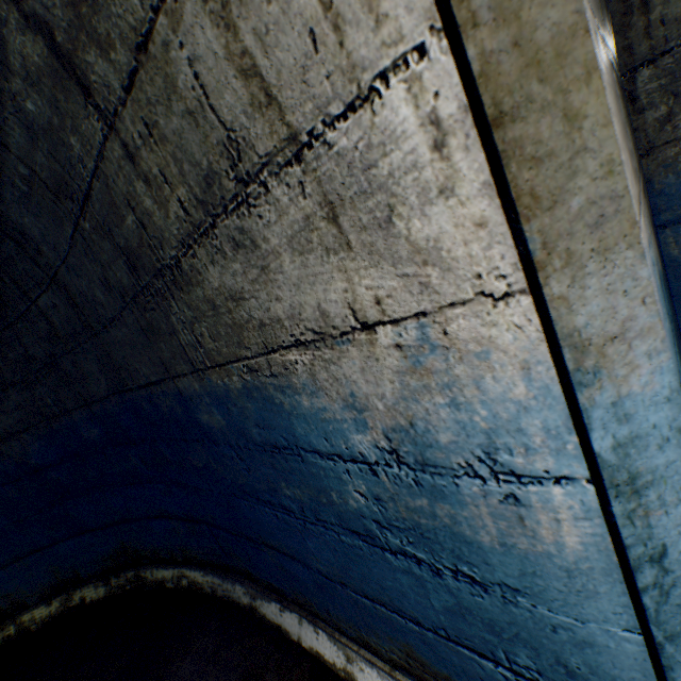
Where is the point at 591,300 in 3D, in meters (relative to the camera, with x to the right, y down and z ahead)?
(0.33, -0.05, 0.45)

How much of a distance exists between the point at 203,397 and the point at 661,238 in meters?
2.13

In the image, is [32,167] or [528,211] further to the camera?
[32,167]

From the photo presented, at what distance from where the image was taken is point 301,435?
100 cm

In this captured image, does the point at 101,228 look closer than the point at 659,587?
No

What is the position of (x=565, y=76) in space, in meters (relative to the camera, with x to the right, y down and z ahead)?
(0.26, -0.31, 0.39)

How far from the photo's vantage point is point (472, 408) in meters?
0.59

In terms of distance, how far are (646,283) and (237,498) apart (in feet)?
5.63

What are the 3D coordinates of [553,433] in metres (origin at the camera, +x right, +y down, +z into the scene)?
(0.34, 0.15, 0.54)

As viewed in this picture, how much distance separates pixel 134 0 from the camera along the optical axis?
0.61 m

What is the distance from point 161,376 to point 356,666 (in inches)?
61.8

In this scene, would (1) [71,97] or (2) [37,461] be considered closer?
(1) [71,97]

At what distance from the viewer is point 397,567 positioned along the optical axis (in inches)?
39.6

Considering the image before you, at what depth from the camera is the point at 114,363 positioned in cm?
181

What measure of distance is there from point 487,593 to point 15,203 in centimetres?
214

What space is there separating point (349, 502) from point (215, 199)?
88 cm

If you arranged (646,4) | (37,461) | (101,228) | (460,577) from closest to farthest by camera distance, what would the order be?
(460,577) < (101,228) < (646,4) < (37,461)

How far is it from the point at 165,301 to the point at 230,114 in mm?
715

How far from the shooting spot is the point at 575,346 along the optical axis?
1.51ft

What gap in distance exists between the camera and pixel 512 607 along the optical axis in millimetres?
768

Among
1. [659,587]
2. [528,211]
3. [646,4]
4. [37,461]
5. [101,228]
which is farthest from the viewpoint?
[37,461]

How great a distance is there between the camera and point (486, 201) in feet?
1.48

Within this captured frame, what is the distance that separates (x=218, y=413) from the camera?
1.31 meters
